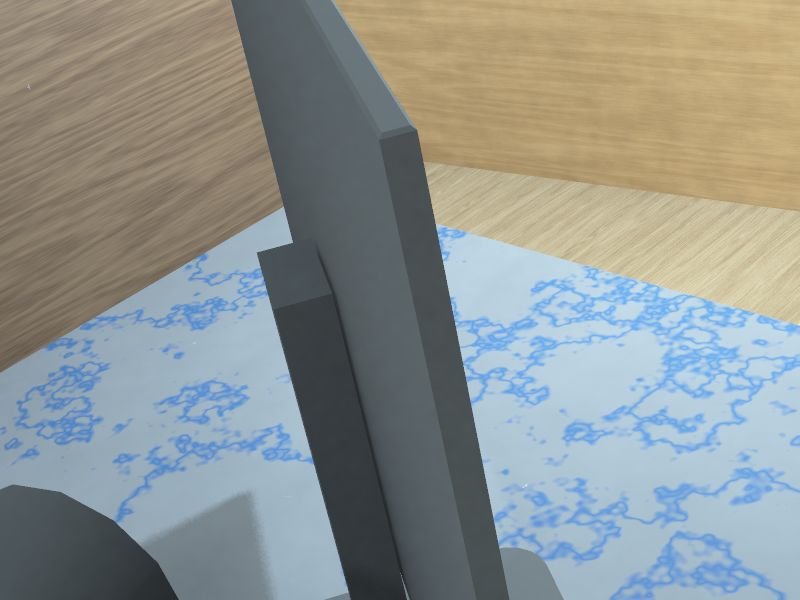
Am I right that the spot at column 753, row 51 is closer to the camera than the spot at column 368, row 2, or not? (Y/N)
Y

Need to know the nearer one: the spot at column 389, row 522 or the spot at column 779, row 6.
the spot at column 389, row 522

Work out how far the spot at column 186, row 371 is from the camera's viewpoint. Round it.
1.1 m

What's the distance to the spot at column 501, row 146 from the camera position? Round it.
3.0 m

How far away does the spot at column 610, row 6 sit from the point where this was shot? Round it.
2.7 m

